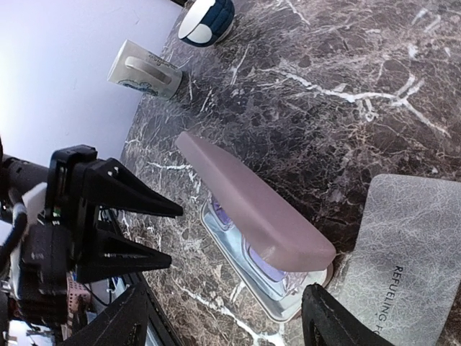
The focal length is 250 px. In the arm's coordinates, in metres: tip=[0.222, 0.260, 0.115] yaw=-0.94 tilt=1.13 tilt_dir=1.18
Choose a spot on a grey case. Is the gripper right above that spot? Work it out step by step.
Grey case: pixel (399, 288)
Spot straight below the gripper: (331, 284)
Error right in the picture ≈ 0.057 m
Error up in the picture ≈ -0.005 m
Picture right, in the arm's axes = (cos(yaw), sin(yaw)) = (cos(-0.94), sin(-0.94)) = (0.590, -0.808)
Picture up, in the arm's axes = (-sin(yaw), cos(yaw)) = (0.808, 0.590)
Move = error right × picture right + error up × picture up = 0.057 × (0.590, -0.808) + (-0.005) × (0.808, 0.590) = (0.030, -0.049) m
Goal = tip + move = (0.222, 0.260) + (0.030, -0.049) = (0.252, 0.211) m
Length of the move = √(0.030² + (-0.049)²) = 0.057 m
Lined up (within 0.02 m)? 0.057 ≥ 0.02, so no
